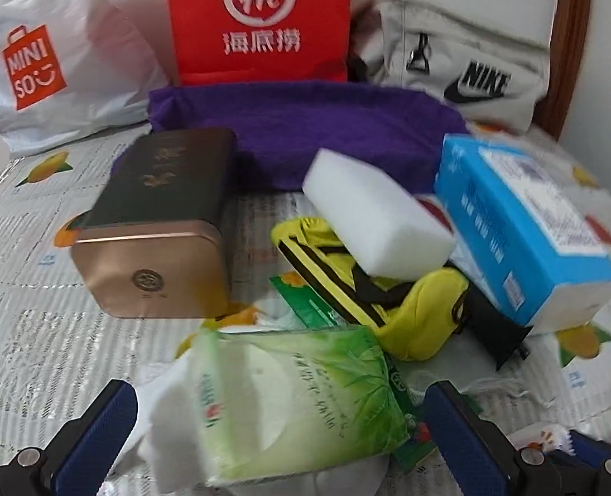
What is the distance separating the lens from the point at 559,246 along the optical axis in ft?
0.539

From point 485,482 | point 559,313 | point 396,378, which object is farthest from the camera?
point 559,313

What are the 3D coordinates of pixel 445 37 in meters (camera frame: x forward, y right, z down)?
(0.386, 0.198, -0.298)

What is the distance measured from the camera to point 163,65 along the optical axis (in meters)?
0.410

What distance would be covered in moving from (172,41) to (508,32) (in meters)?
0.502

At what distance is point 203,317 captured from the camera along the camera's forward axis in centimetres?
18.5

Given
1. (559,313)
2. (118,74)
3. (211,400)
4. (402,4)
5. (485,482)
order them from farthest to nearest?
(402,4), (118,74), (559,313), (211,400), (485,482)

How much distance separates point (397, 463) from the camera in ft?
0.425

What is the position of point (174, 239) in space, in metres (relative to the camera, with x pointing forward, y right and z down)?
(0.148, -0.059, -0.005)

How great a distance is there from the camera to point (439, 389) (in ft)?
0.321

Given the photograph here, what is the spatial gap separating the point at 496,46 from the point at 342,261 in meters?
0.474

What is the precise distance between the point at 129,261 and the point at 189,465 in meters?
0.099

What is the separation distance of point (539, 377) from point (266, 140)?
316 millimetres

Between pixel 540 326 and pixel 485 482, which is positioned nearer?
pixel 485 482

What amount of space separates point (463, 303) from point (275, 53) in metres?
0.377

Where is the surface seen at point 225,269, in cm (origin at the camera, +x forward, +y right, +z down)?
(16.8, -4.0, 1.0)

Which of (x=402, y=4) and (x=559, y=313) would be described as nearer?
(x=559, y=313)

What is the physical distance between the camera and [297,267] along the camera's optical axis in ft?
0.588

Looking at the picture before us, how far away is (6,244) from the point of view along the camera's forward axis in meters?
0.224

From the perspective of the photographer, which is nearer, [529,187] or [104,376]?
[104,376]

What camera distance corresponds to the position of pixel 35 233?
235 millimetres

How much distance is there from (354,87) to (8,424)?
48.7 cm

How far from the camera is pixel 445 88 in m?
0.421
